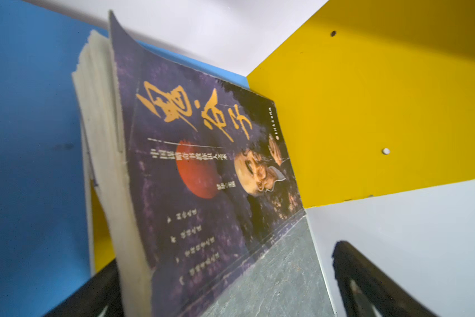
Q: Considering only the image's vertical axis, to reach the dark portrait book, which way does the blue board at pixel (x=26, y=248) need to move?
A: up
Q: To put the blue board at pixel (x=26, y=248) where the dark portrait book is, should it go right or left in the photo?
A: right
